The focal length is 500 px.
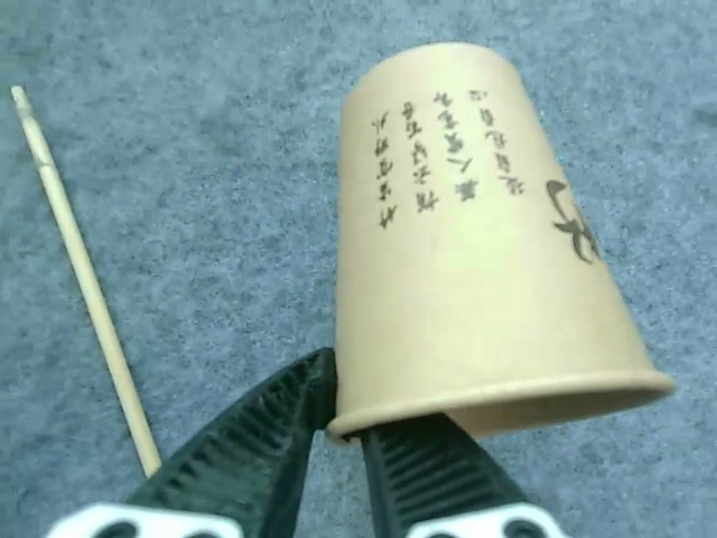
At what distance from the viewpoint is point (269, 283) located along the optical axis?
19.2 cm

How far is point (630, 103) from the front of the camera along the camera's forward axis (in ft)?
0.76

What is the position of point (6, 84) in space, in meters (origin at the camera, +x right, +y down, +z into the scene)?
(-0.142, -0.072, 0.195)

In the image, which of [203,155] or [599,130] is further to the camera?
[599,130]

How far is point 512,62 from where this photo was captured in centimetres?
22.9

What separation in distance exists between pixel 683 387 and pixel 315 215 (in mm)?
166

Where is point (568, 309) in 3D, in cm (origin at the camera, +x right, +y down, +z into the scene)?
(3.6, 0.7, 9.3)

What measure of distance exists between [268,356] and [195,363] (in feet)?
0.09

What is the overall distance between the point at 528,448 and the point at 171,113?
0.19 m

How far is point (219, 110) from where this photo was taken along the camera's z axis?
204 millimetres

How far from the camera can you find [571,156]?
0.22m

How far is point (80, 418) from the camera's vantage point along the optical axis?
0.17 m

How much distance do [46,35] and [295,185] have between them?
0.12m

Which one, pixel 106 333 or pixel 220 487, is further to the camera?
pixel 106 333

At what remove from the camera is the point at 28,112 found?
0.19 m

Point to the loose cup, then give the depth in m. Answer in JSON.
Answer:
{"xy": [482, 248], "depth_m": 0.098}

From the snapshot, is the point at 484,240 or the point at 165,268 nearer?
the point at 484,240

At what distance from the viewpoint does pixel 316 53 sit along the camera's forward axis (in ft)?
0.71
